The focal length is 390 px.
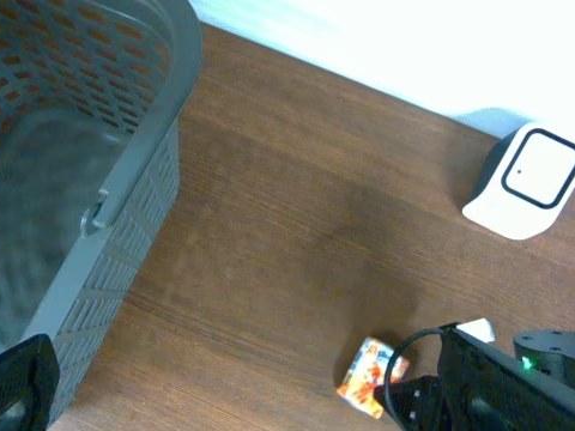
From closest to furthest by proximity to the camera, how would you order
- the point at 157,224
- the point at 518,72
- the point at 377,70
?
the point at 157,224 < the point at 518,72 < the point at 377,70

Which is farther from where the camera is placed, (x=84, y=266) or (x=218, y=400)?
(x=218, y=400)

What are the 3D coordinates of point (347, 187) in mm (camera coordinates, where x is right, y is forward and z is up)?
(82, 552, 39)

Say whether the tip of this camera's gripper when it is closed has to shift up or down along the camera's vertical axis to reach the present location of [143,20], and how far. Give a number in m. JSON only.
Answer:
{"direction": "up", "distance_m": 0.183}

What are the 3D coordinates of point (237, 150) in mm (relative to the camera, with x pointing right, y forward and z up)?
(-71, 546, 92)

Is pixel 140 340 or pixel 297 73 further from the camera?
pixel 297 73

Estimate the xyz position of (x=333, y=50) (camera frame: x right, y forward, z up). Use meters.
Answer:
(0.065, 0.568, 0.237)

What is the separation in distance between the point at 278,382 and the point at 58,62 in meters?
0.445

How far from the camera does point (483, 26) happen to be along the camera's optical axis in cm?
45.6

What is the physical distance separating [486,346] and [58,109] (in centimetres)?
56.6

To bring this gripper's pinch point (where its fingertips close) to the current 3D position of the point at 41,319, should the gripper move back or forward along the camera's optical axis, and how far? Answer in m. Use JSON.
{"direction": "forward", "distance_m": 0.112}

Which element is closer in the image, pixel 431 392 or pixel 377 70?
pixel 431 392

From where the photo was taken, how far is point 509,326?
1.734ft

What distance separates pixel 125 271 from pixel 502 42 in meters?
0.488

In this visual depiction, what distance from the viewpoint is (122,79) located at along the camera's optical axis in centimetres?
38.0

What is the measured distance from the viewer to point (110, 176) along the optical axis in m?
0.229

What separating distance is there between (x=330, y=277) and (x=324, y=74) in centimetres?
30.3

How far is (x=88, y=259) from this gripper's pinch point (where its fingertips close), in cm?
16.7

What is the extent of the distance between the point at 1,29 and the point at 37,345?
42.2 centimetres

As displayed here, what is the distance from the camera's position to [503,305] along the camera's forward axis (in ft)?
1.755

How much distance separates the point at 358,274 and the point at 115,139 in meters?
0.369

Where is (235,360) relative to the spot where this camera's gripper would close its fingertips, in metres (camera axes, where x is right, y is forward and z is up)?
(-0.055, 0.377, -0.145)

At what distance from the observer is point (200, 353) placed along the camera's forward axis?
1.537 ft

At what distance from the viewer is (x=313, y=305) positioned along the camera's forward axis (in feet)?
1.649

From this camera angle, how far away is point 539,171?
504 millimetres

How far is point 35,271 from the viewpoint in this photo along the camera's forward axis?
1.453 feet

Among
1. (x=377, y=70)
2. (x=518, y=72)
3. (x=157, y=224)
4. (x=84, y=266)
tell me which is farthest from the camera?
(x=377, y=70)
